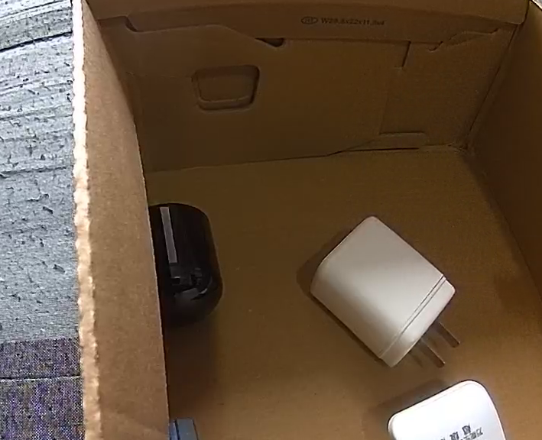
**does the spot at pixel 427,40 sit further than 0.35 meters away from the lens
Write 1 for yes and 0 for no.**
0

